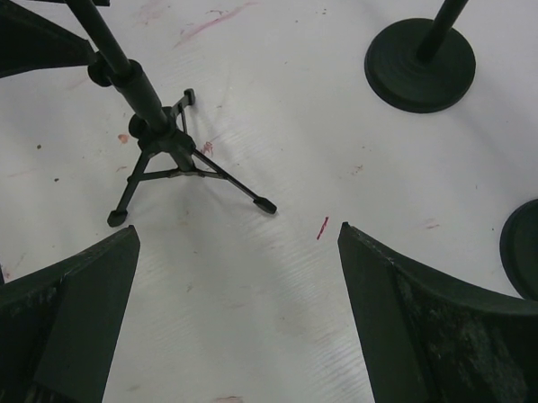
**Question:** How far forward is the thin black rod at (454, 3), measured from the fingertips along where the gripper points (cm)?
**Answer:** Roughly 22.0 centimeters ahead of the tips.

**Question:** how far left or right do the fingers have to go to be in line with the thin black rod at (454, 3)
I need it in cm.
**Answer:** Close to 17.4 centimeters to the right.

